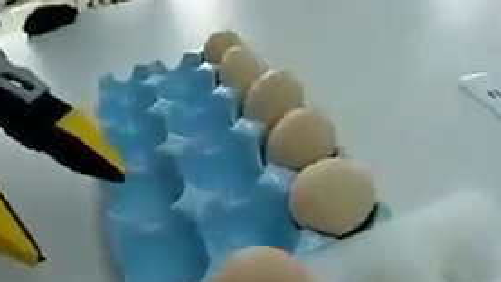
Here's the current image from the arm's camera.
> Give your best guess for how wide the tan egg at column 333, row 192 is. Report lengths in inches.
1.7
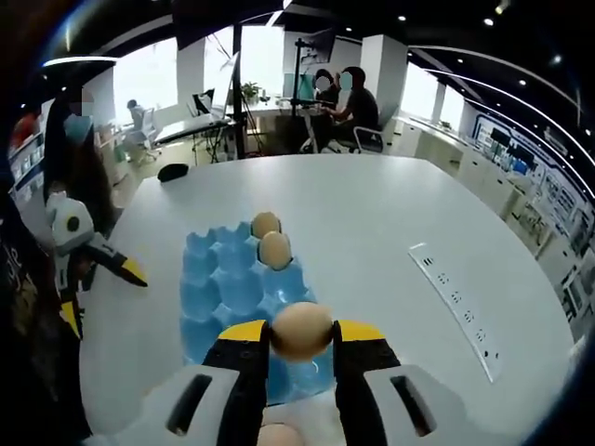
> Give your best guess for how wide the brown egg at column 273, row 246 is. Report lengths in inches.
1.5
